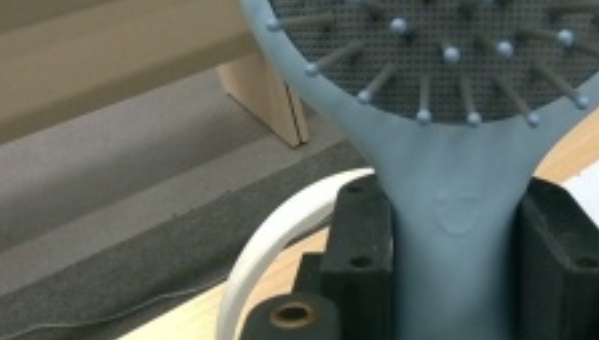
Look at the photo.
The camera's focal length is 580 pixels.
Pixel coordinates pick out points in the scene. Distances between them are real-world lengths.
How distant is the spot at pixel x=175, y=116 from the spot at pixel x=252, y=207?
Approximately 72.0 centimeters.
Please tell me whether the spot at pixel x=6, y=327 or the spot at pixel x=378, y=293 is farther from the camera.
The spot at pixel x=6, y=327.
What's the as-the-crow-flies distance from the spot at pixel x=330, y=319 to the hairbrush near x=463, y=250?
Approximately 2.9 centimeters.
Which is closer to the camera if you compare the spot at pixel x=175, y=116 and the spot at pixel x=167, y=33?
The spot at pixel x=167, y=33.
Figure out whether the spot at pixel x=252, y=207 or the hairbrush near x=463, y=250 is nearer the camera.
The hairbrush near x=463, y=250.
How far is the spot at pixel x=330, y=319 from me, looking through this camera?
Approximately 7.0 centimeters.
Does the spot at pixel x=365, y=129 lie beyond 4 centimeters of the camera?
Yes.
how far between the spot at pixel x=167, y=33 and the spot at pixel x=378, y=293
Approximately 157.4 centimeters.
